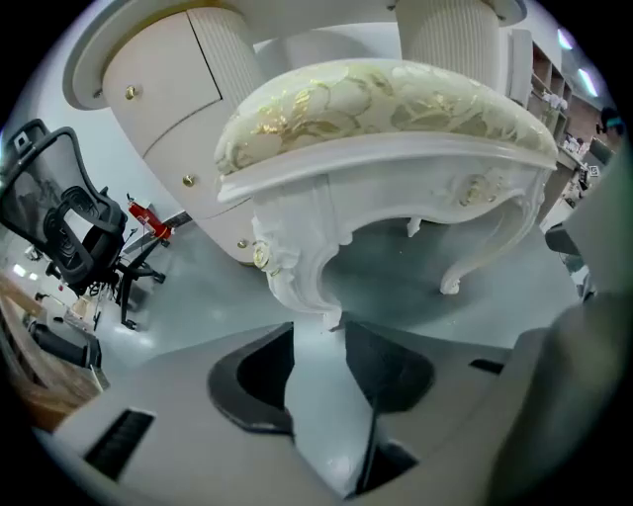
**Which one's further back, the point at (380,266) or the point at (332,348)?**
The point at (380,266).

**How far away from the viewer does the point at (308,375) sit?**
0.321 meters.

**Estimate the distance from the camera to the point at (197,211).**
0.314 meters.

**Check whether the distance from the camera to the point at (312,354) exceeds 0.15 meters.**
Yes.

**How much is the distance from the point at (312,354) to the point at (315,324)?**
0.080 meters.

**Distance of the point at (315,324) from the lens?**
0.386 meters.

